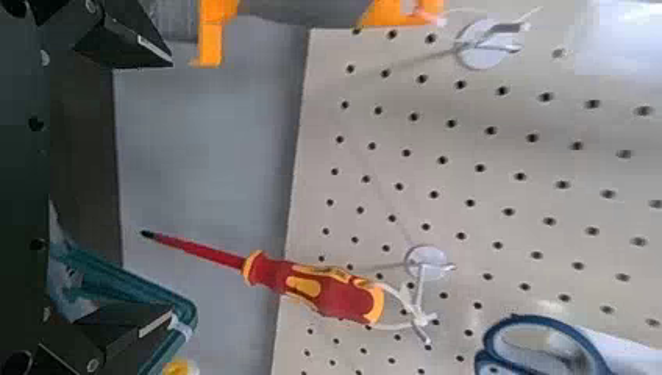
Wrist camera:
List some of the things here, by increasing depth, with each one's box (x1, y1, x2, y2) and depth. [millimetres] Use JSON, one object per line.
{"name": "orange plastic part", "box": [192, 0, 240, 67], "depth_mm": 208}
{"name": "red yellow screwdriver", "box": [141, 230, 384, 325], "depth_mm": 220}
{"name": "white pegboard", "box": [273, 0, 662, 375], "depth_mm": 254}
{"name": "white hook", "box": [373, 247, 456, 345], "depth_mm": 294}

